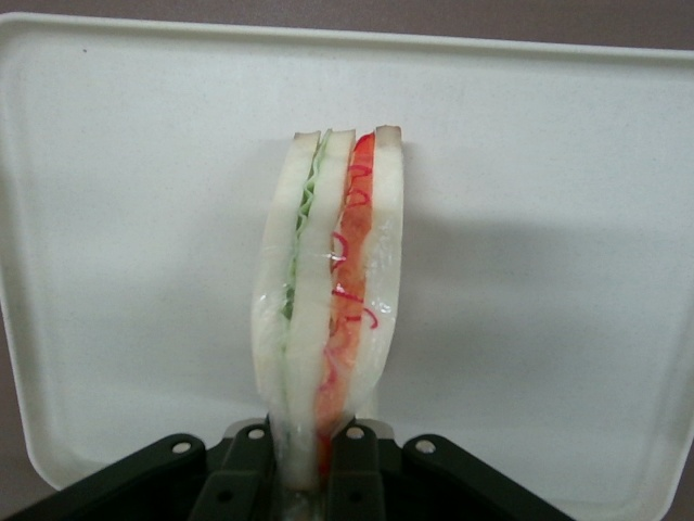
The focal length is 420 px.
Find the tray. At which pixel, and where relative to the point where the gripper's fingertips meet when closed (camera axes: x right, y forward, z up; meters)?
[564, 195], offset (0.119, 0.044, 0.087)

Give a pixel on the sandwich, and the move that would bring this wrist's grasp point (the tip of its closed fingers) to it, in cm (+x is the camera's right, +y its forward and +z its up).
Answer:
(331, 315), offset (0.6, -3.5, 3.7)

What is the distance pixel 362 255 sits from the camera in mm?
139

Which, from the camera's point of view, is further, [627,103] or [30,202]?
[30,202]

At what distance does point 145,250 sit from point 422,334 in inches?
6.15

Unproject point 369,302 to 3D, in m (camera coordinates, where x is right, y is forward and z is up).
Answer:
(0.006, 0.132, -0.011)

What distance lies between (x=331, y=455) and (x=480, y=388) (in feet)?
0.47

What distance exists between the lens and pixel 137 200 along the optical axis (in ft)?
0.71

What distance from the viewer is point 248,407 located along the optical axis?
24.8cm

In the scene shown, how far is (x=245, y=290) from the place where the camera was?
0.23 m

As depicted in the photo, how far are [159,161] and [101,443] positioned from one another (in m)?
0.18

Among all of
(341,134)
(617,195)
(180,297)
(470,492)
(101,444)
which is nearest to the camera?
(470,492)

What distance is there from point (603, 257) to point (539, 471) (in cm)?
13.4

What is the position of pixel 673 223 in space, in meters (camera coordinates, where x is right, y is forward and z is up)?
(0.162, 0.209, 0.022)

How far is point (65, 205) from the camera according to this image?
220 mm

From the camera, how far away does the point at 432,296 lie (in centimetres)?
22.4

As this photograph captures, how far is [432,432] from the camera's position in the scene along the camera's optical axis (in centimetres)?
24.6

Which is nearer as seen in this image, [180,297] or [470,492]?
[470,492]

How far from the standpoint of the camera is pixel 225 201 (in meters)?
0.22
